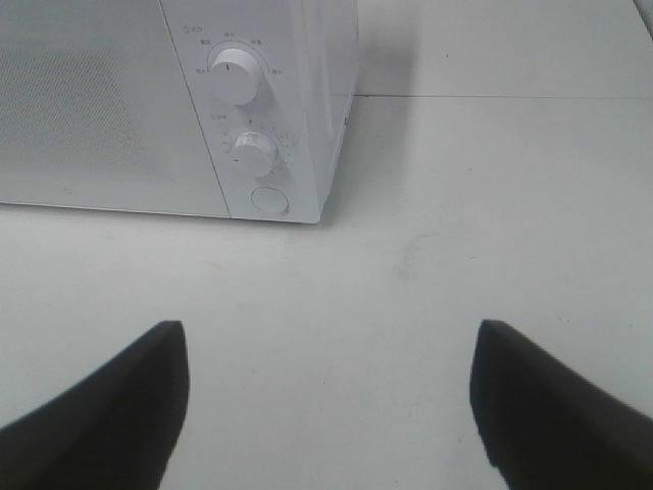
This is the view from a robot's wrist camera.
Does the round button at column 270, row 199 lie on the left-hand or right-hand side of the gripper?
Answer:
left
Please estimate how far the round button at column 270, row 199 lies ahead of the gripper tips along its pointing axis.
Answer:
roughly 36.1 cm
